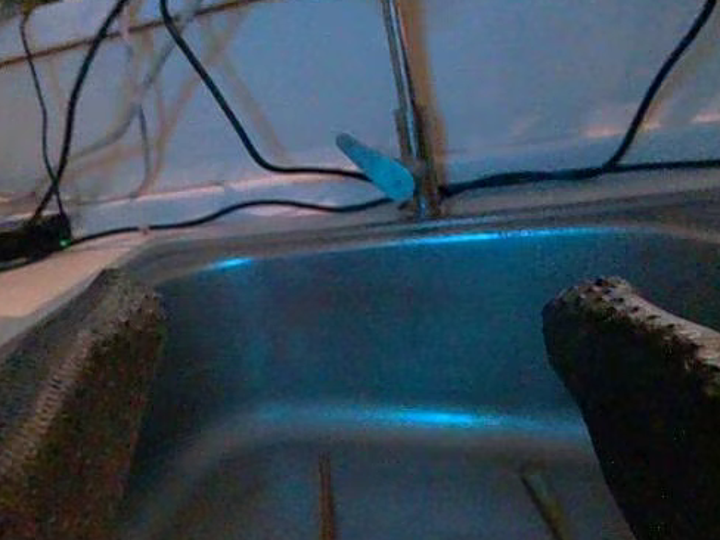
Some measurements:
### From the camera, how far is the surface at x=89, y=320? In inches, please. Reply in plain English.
The estimated depth of the surface at x=89, y=320 from the camera is 3.1 in.

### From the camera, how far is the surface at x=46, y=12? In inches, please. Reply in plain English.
The estimated depth of the surface at x=46, y=12 from the camera is 21.3 in.

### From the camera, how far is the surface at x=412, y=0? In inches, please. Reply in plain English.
The estimated depth of the surface at x=412, y=0 from the camera is 18.7 in.

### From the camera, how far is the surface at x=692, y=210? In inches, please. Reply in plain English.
The estimated depth of the surface at x=692, y=210 from the camera is 16.1 in.

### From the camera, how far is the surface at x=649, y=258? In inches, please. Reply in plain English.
The estimated depth of the surface at x=649, y=258 from the camera is 15.9 in.

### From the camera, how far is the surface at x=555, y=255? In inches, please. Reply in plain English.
The estimated depth of the surface at x=555, y=255 from the camera is 17.0 in.

